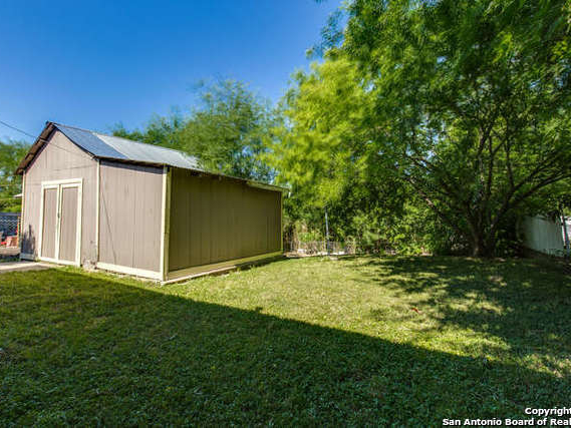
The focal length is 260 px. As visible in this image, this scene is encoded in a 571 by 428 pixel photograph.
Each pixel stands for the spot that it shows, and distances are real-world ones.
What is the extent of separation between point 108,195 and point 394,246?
9.45m

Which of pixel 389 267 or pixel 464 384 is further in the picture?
pixel 389 267

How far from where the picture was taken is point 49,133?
26.1 ft

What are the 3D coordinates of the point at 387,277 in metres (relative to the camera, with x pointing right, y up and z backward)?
(2.33, -1.44, -5.96)

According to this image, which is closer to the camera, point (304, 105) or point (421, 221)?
point (304, 105)

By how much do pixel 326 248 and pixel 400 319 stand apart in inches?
279

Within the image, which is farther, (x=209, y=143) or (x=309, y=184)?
(x=209, y=143)

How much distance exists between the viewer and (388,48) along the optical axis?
417 centimetres

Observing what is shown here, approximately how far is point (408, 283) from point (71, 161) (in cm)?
932

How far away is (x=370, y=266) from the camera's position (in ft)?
24.4

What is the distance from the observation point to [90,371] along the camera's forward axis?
7.28 ft

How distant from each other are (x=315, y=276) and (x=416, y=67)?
4.52m

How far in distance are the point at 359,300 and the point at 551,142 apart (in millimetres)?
4437

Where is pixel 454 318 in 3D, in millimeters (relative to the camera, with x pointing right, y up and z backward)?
(2236, -1383, -3481)

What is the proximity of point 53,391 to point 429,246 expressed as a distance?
406 inches

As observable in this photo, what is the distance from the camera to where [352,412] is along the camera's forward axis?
177cm

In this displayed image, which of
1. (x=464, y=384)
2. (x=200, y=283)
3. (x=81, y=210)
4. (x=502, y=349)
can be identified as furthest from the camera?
(x=81, y=210)

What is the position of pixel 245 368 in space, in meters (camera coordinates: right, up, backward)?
(-0.35, -1.35, -2.28)

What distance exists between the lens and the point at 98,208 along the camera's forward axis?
21.4 ft

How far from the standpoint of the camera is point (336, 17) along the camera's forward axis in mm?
4562

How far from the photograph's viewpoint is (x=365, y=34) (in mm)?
4232

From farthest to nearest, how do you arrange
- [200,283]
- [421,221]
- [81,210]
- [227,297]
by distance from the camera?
[421,221] > [81,210] > [200,283] > [227,297]

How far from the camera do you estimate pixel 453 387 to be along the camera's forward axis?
203 centimetres
